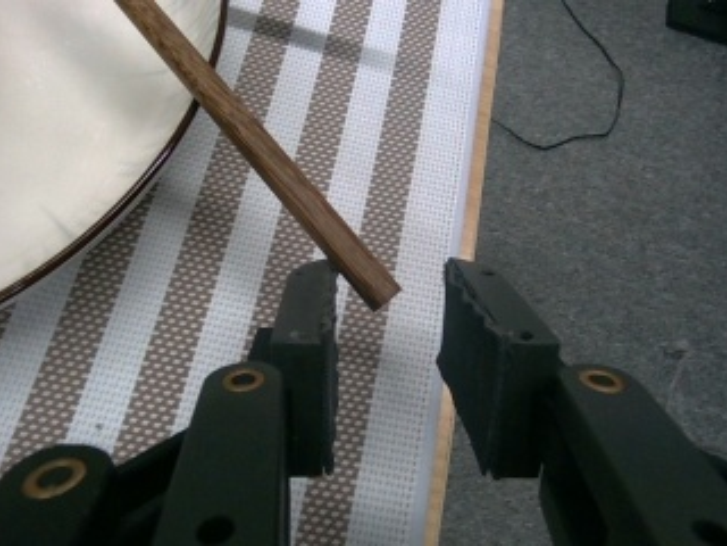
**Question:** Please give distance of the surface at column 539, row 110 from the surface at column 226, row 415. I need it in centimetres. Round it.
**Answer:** 103

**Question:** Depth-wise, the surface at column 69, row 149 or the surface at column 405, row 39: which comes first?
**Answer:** surface at column 69, row 149

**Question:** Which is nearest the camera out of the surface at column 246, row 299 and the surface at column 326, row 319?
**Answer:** surface at column 326, row 319

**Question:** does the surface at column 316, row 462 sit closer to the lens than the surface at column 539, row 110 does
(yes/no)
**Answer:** yes

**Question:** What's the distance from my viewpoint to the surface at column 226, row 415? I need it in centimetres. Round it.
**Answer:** 6

